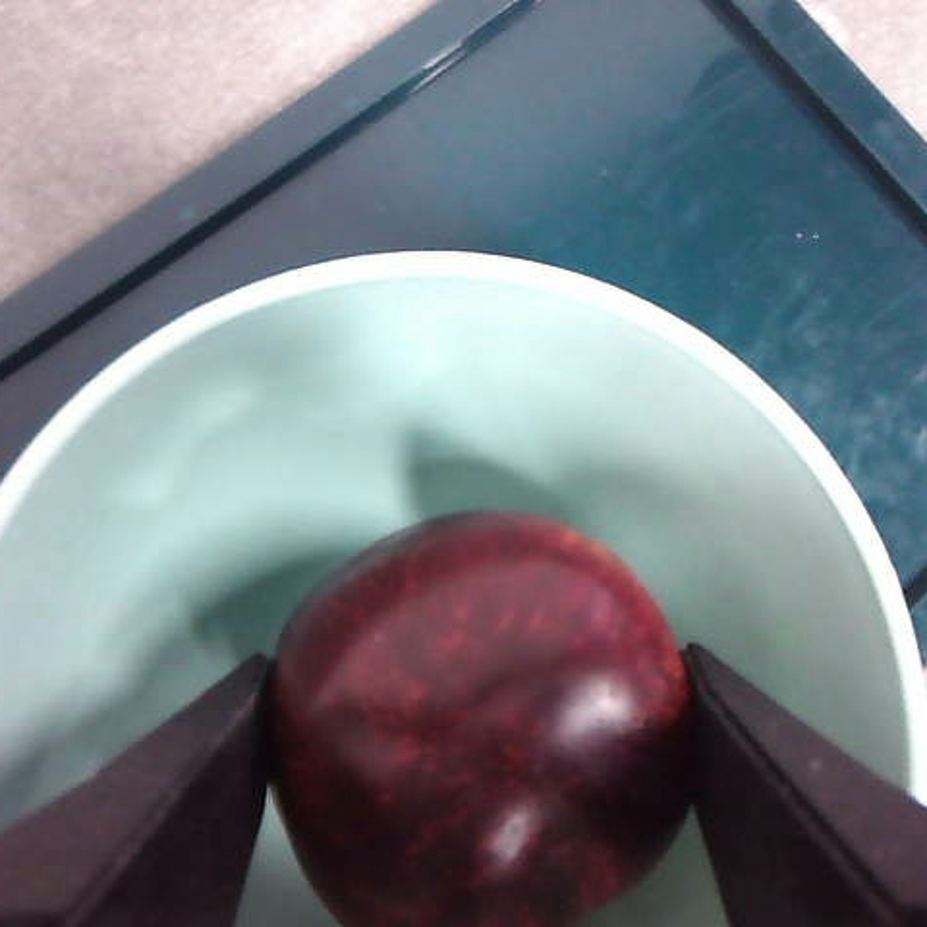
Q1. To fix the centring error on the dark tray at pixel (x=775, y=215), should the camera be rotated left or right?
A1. right

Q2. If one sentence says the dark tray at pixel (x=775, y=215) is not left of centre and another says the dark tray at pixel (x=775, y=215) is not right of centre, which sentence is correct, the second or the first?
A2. the first

